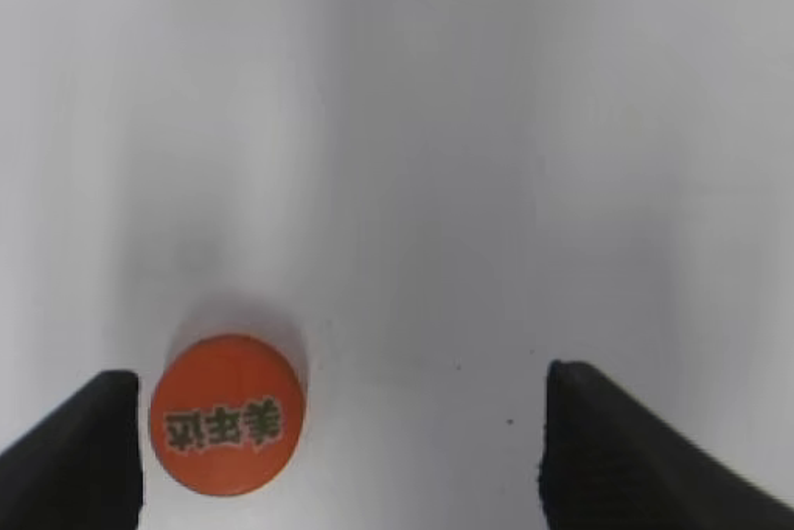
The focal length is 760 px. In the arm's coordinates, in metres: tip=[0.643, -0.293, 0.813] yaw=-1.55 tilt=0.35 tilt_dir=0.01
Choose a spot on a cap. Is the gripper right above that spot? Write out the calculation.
Cap: at (227, 414)
Going straight down, the gripper lands at: (342, 384)
Offset right in the image: about -0.021 m
Offset up in the image: about -0.002 m
Image right, in the arm's axes = (cos(yaw), sin(yaw)) = (cos(-1.55), sin(-1.55)) = (0.021, -1.000)
Image up, in the arm's axes = (-sin(yaw), cos(yaw)) = (1.000, 0.021)
Move = offset right * image right + offset up * image up = -0.021 * (0.021, -1.000) + (-0.002) * (1.000, 0.021) = (-0.002, 0.021) m
New position = tip + move = (0.643, -0.293) + (-0.002, 0.021) = (0.641, -0.272) m
Distance to move = sqrt((-0.002)^2 + 0.021^2) = 0.021 m
Lined up (within 0.02 m)? 0.021 >= 0.02, so no
